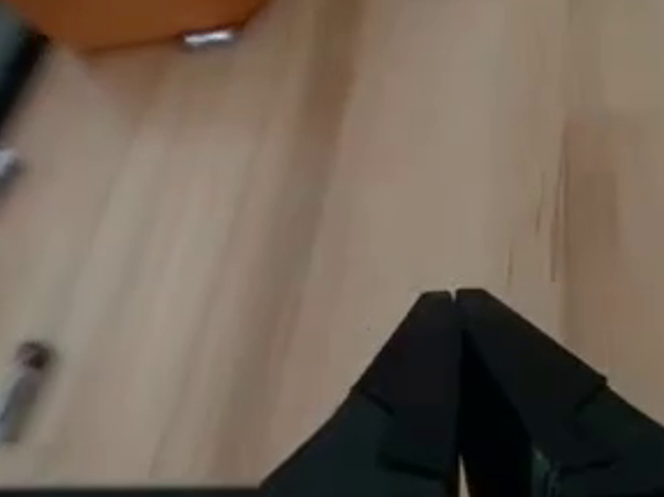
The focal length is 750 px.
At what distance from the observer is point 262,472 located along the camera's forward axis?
11.57 inches

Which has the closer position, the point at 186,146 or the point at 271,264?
the point at 271,264

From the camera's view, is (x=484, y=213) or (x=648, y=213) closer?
(x=648, y=213)

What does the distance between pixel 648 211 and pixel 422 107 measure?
0.401ft

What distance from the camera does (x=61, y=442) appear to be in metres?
0.351

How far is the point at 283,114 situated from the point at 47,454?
199 millimetres

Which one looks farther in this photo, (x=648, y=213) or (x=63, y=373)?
(x=63, y=373)

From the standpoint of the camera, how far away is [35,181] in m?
0.473

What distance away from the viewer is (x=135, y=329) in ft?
1.202

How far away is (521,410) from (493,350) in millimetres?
14

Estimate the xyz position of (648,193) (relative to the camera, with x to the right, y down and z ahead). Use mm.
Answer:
(120, -21, 275)

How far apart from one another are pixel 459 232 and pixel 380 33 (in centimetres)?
14.1

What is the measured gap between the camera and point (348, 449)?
6.4cm

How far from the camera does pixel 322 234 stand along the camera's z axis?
0.341 meters

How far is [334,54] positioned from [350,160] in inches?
3.09

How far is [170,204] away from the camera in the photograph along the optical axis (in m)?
0.401

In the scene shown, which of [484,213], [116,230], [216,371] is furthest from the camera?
[116,230]

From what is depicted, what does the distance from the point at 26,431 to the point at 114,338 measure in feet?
0.191

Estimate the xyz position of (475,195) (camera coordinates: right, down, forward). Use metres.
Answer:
(0.061, -0.023, 0.312)

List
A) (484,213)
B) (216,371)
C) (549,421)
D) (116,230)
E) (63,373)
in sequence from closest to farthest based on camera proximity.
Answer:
(549,421), (484,213), (216,371), (63,373), (116,230)

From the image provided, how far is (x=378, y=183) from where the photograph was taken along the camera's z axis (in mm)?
340

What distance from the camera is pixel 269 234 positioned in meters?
0.356

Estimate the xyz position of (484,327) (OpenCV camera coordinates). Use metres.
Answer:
(0.019, 0.010, 0.091)
